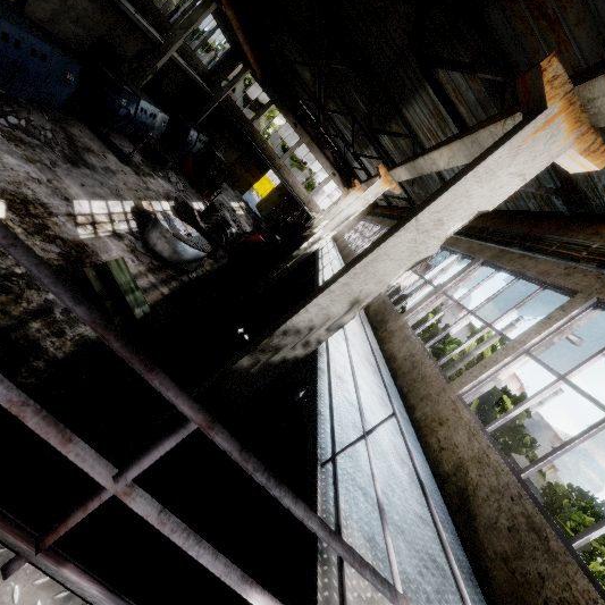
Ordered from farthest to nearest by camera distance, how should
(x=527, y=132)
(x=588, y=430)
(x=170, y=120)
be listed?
1. (x=170, y=120)
2. (x=588, y=430)
3. (x=527, y=132)

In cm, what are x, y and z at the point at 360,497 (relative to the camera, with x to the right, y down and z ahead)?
(45, 149, 269)

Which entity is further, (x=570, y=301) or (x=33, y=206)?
(x=33, y=206)

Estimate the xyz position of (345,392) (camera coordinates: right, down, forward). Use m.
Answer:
(0.52, 1.07, 4.26)

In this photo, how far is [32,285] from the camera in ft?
24.1

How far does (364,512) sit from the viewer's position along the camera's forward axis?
8.49 feet

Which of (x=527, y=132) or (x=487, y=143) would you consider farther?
(x=487, y=143)

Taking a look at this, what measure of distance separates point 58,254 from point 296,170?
51.8 meters

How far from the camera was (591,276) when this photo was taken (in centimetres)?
583

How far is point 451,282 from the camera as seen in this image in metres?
9.58

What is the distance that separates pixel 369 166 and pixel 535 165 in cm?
2381

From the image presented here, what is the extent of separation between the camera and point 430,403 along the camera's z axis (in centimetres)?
621

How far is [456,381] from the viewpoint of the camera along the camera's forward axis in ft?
20.2

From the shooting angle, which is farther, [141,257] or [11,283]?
[141,257]

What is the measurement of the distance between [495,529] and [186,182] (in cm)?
2250

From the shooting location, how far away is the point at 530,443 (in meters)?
67.9

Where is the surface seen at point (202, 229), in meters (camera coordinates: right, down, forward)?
(-4.16, -3.03, 15.77)

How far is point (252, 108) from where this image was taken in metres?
36.1

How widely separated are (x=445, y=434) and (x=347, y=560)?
17.1 feet

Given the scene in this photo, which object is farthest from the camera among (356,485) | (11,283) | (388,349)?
(388,349)

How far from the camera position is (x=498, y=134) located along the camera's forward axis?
515 centimetres

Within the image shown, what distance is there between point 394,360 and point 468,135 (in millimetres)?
4825

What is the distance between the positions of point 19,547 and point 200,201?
22.4 metres
